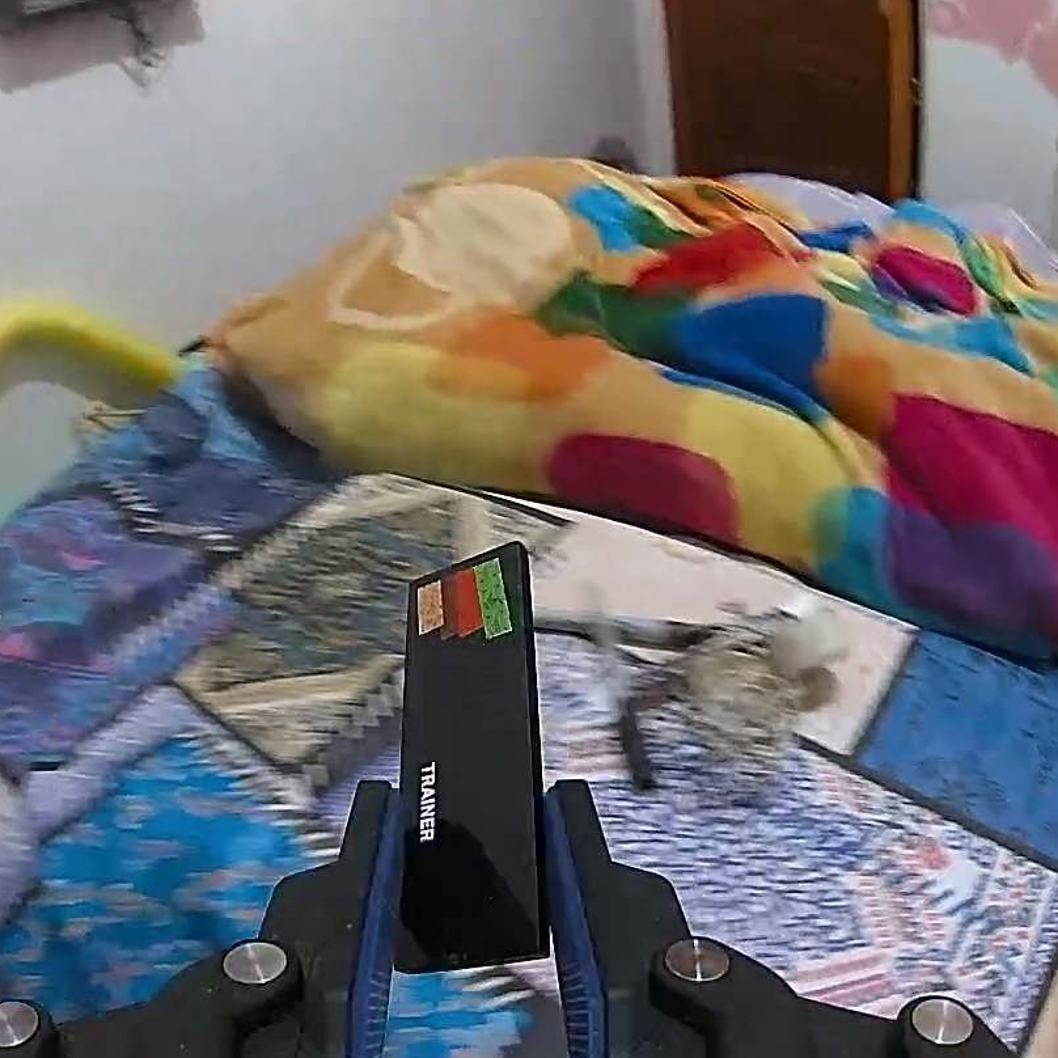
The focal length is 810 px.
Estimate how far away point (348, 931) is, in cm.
8.5
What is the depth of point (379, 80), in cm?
153.2
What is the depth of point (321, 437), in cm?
69.8
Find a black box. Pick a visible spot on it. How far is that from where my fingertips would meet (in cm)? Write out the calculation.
Where the fingertips would meet: at (464, 834), depth ~ 12.9 cm
Black box: at (472, 711), depth ~ 13.3 cm
Ahead = object depth - fingertip depth = 13.3 - 12.9 = 0.4 cm
Right of the fingertips ~ 0.1 cm
Down from the fingertips ~ -2.0 cm
Distance = sqrt(ahead**2 + right**2 + down**2) = sqrt(0.4**2 + 0.1**2 + (-2.0)**2) = 2.0 cm
